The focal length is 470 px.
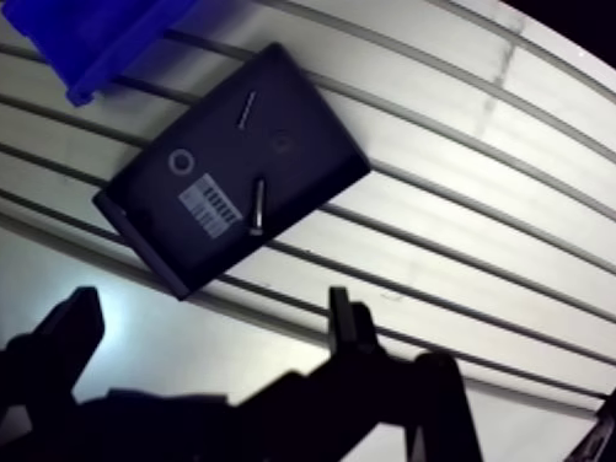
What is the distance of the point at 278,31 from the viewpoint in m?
0.355

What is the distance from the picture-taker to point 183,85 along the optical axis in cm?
37.4

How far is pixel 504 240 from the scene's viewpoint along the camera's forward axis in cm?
41.1

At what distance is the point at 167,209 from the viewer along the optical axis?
0.410 metres

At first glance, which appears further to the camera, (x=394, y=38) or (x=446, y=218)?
(x=446, y=218)

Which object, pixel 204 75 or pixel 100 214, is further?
pixel 100 214

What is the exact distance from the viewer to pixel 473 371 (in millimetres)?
470

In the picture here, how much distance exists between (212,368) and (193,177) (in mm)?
203

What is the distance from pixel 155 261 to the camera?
0.403m

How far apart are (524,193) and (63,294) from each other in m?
0.464

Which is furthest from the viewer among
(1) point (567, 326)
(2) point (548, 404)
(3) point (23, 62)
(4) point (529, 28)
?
(2) point (548, 404)

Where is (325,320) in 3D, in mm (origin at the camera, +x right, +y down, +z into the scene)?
(17, 87, 455)

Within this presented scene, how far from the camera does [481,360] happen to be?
1.543ft

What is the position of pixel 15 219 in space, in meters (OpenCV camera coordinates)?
(-0.308, -0.014, 0.428)

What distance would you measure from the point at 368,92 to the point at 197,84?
0.141 m

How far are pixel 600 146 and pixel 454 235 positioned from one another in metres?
0.172

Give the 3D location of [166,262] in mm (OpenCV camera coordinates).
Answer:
(-127, 28, 413)

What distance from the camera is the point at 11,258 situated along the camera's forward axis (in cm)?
43.1

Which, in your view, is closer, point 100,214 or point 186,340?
point 100,214

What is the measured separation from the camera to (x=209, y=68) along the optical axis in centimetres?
36.8

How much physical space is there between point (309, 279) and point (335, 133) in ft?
0.455

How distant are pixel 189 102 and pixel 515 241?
31.9 centimetres

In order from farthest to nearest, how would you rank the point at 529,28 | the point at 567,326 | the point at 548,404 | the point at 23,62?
the point at 548,404, the point at 567,326, the point at 23,62, the point at 529,28
